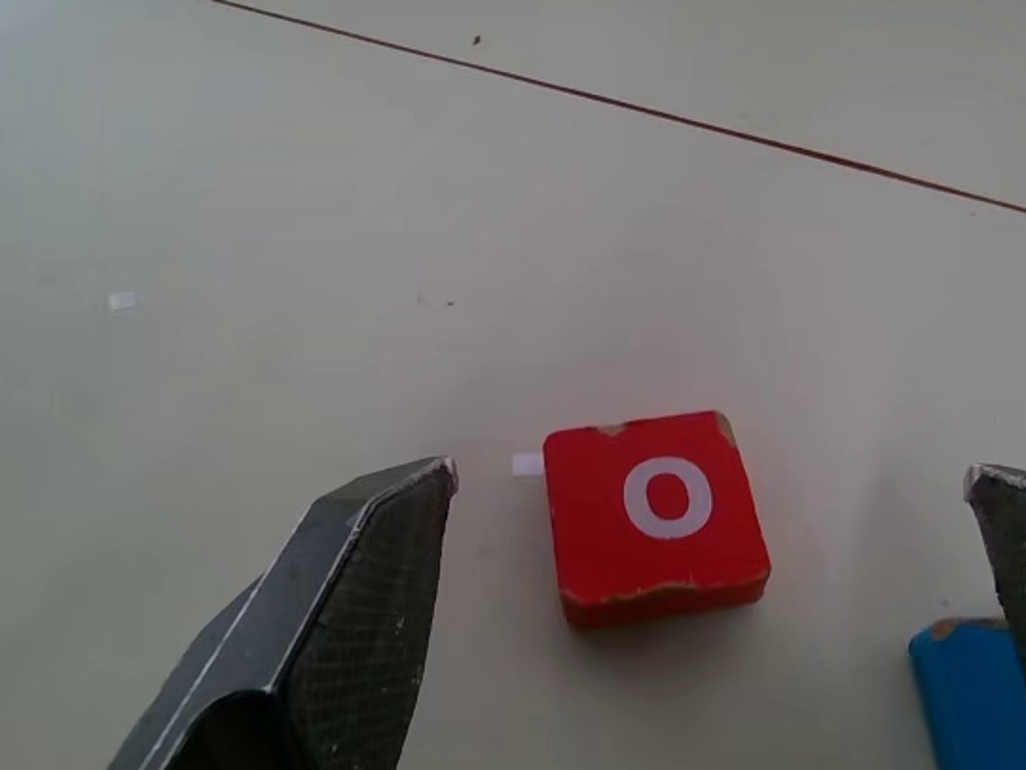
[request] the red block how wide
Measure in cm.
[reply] Looks like 3.0 centimetres.
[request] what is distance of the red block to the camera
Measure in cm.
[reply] The depth is 11.1 centimetres.
